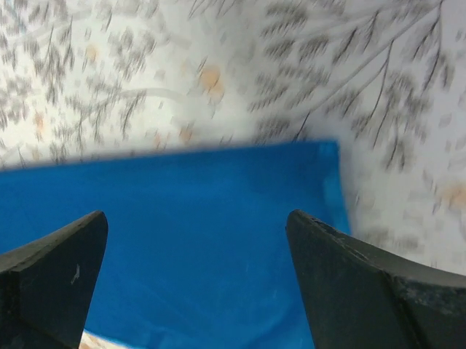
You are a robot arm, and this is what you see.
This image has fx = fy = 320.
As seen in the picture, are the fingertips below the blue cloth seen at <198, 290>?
no
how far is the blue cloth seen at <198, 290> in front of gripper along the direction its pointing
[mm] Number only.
18
